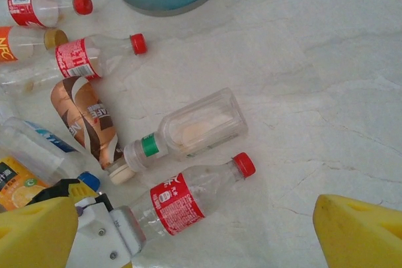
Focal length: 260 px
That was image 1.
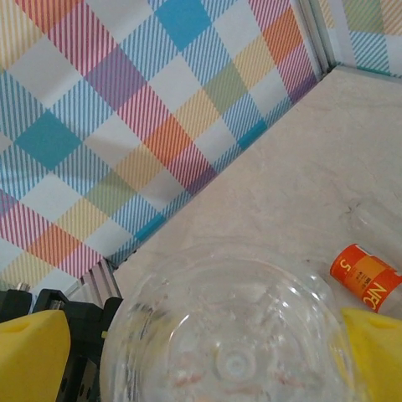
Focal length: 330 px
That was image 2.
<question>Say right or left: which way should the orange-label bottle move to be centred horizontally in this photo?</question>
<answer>left</answer>
